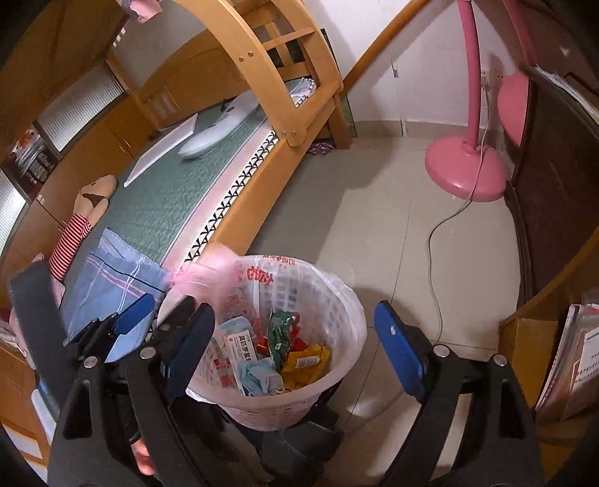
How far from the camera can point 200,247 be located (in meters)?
0.446

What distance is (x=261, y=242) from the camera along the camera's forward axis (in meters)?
0.863

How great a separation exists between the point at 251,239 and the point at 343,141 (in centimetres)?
74.5

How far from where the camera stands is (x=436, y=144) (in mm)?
776

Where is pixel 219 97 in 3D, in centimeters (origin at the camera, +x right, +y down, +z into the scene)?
(-42.9, -80.7, 105.0)

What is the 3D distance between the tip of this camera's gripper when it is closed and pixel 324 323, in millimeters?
277

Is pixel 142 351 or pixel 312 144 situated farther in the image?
pixel 312 144

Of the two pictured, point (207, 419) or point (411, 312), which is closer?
point (207, 419)

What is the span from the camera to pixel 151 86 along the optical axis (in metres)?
1.076

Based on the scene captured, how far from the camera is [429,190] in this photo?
732 mm

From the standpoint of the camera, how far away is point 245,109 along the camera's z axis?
705mm

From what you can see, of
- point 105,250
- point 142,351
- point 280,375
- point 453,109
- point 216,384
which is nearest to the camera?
point 142,351

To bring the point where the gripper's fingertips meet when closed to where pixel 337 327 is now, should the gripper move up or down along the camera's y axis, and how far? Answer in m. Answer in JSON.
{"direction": "down", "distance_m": 0.097}

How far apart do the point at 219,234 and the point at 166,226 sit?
16.7 cm

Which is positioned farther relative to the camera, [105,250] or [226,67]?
[226,67]

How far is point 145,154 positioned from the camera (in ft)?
3.827

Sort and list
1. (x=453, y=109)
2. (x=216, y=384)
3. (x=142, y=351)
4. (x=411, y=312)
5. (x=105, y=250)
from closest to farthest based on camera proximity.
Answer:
(x=142, y=351), (x=216, y=384), (x=411, y=312), (x=105, y=250), (x=453, y=109)

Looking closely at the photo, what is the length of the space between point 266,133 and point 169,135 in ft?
3.145

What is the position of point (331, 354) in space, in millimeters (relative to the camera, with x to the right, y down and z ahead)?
(56, 182, 343)

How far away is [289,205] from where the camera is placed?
0.932m

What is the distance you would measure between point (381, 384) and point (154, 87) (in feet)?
6.352

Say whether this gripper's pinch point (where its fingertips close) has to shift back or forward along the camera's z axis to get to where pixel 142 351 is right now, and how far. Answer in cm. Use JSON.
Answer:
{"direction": "back", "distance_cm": 6.3}

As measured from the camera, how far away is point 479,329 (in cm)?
43.0

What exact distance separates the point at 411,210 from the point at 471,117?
43.0 cm

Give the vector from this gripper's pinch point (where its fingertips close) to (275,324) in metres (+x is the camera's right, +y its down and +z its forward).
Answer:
(-0.037, 0.099, 0.234)

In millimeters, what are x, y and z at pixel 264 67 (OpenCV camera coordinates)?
(-76, -409, 419)

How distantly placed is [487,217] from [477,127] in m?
0.325
